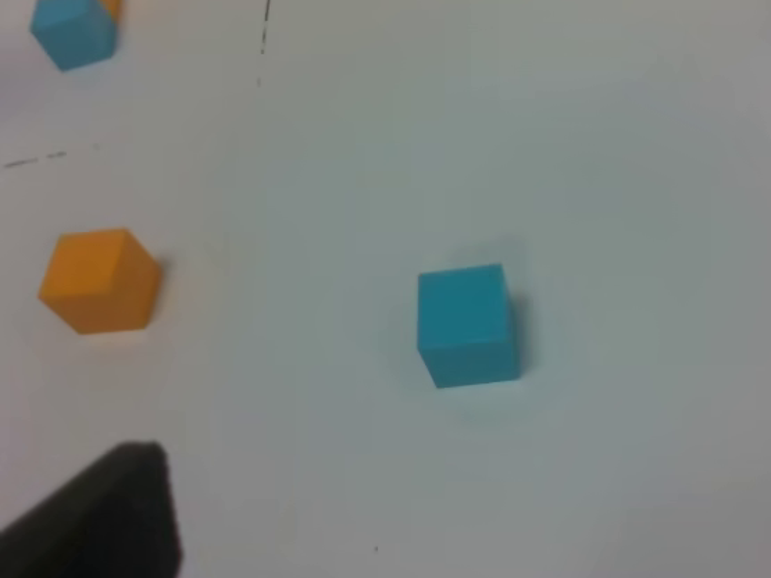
Of the orange cube at (97,282) or the cyan cube at (468,324), which would a left-moving sweep hit last?
The orange cube.
Which way would a fan aimed from the cyan cube at (468,324) at the orange cube at (97,282) push the air, right or left as seen by the camera?
Left.
